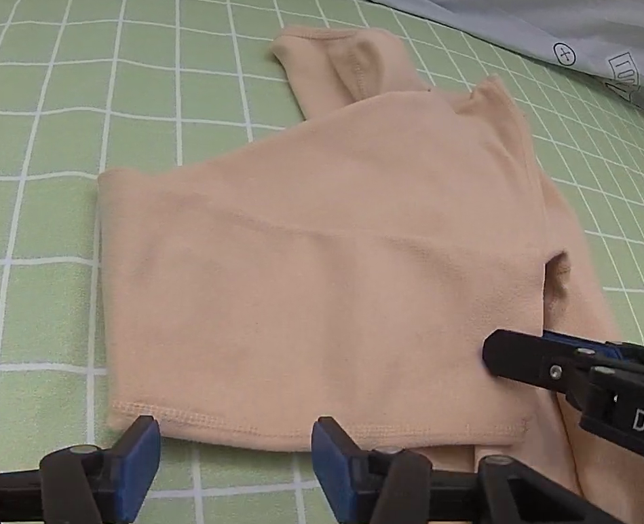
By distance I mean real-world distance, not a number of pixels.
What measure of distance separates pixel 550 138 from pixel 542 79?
114 mm

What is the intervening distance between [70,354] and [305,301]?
0.310ft

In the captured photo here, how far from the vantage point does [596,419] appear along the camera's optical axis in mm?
146

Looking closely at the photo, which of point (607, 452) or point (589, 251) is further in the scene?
point (589, 251)

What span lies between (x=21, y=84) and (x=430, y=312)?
24.5 cm

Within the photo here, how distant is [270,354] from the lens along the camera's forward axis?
7.42 inches

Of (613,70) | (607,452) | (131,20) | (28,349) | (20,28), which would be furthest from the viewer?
(613,70)

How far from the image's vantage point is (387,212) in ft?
0.80

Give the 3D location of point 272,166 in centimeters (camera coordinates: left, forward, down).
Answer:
(2.3, 24.6, -4.7)

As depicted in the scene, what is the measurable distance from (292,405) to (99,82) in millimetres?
205

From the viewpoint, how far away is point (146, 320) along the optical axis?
0.571 feet

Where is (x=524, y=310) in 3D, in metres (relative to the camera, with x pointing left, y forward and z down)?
(-0.091, 0.213, 0.020)

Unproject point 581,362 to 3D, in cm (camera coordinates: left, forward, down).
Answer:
(-9.4, 16.2, 3.3)

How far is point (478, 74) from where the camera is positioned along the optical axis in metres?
0.41

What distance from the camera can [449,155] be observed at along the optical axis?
0.910 feet

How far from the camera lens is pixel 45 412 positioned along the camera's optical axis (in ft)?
0.51

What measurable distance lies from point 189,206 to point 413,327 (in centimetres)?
10.7

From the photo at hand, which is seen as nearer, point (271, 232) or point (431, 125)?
point (271, 232)

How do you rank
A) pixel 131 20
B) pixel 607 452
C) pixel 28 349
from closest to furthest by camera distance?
pixel 28 349 → pixel 607 452 → pixel 131 20

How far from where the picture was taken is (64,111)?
0.23 metres

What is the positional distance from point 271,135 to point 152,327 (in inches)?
5.06

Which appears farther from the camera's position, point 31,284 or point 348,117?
point 348,117

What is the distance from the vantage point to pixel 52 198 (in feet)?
0.67
